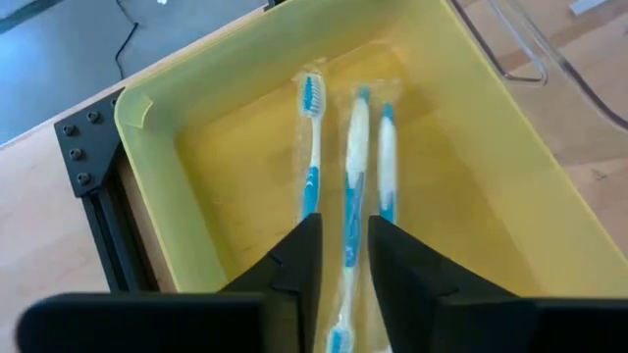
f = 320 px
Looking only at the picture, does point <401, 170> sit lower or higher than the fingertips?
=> Higher
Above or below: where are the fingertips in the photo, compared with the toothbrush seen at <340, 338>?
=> Above
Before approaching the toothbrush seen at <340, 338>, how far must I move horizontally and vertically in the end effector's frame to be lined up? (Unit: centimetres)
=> Right by 0.5 centimetres, then down by 10.3 centimetres
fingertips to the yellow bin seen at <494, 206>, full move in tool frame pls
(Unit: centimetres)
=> Right by 10.7 centimetres, then down by 3.3 centimetres, then forward by 9.4 centimetres
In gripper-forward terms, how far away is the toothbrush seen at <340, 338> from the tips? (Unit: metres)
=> ~0.052 metres
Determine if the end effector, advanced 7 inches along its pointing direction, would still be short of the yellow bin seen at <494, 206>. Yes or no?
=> No
